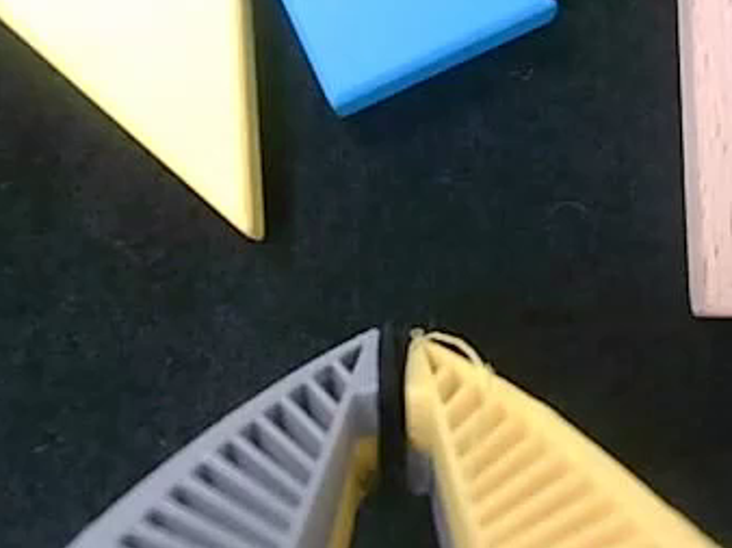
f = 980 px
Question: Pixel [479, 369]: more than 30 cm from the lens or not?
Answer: nope

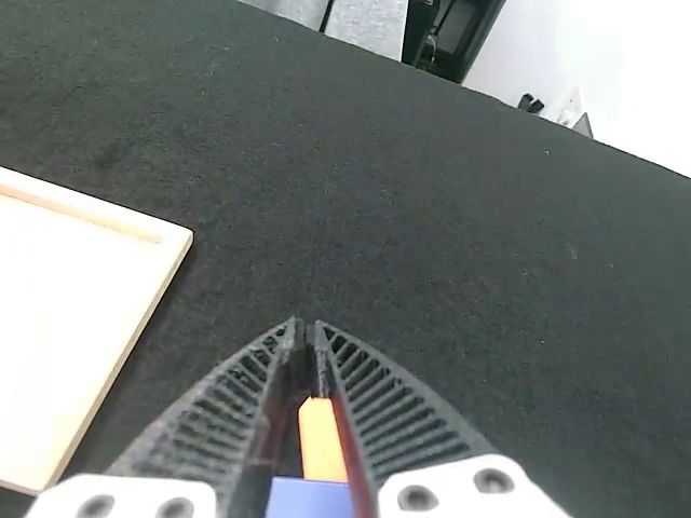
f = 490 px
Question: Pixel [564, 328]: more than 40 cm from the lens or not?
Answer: nope

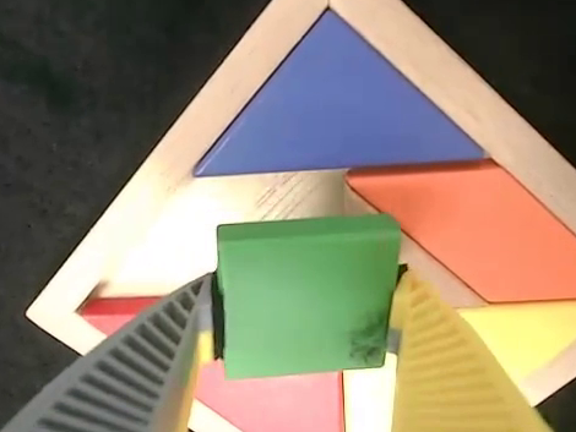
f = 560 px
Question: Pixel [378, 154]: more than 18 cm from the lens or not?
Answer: nope

